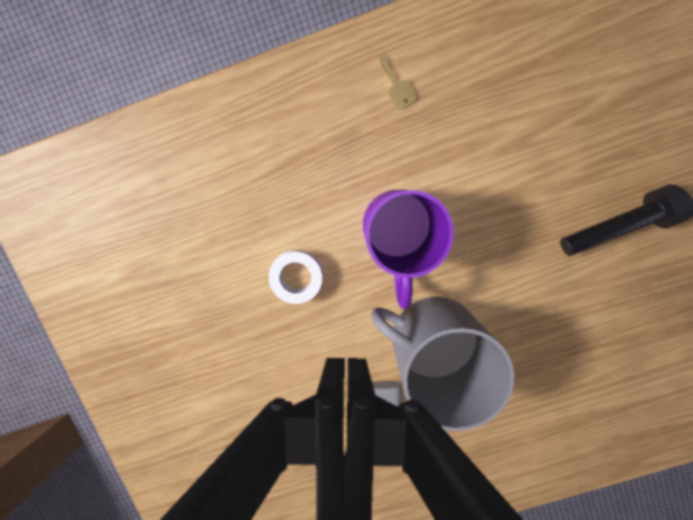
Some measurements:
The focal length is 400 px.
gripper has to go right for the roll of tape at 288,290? no
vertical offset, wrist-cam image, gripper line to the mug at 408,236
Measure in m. 0.020 meters up
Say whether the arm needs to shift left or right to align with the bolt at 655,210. right
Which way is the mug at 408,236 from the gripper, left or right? right
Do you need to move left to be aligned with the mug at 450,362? no
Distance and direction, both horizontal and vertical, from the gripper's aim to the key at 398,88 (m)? 0.047 meters right and 0.158 meters up
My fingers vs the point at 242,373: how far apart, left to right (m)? 0.112 meters left
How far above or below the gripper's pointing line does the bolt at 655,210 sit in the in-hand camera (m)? 0.047 meters up
